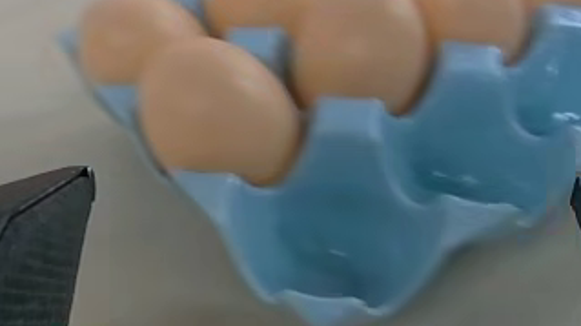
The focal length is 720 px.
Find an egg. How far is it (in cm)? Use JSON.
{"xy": [217, 112], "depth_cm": 18.3}
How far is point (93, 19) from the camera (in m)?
0.215
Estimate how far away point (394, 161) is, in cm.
18.8
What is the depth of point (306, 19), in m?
0.203
